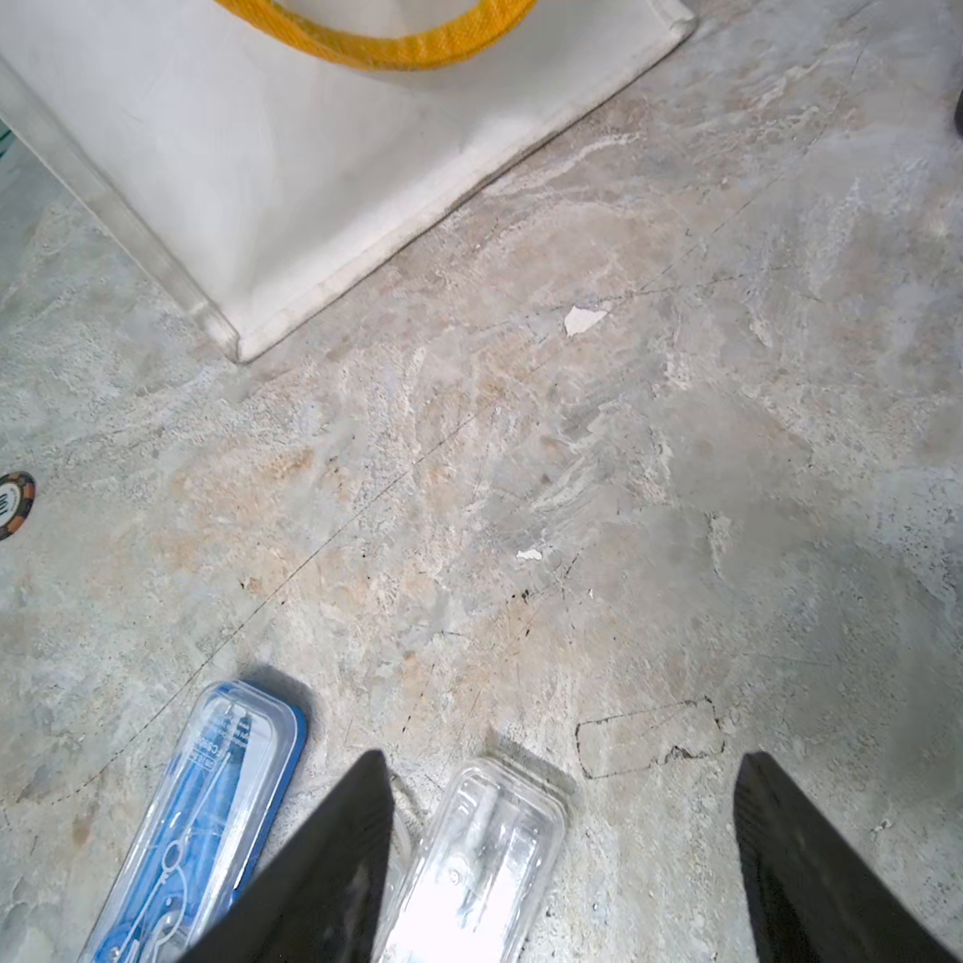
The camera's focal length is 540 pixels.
[request] Because of the blue-rimmed compass case at x=190, y=860, which side of the frame is the risky lane, left or right?
[reply] left
[request] If the gripper must move toward the poker chip at x=3, y=509, should it shift left or right in the camera image?
[reply] left
[request] Pushing it away from the image centre, which direction does the poker chip at x=3, y=509 go: left or right?
[reply] left
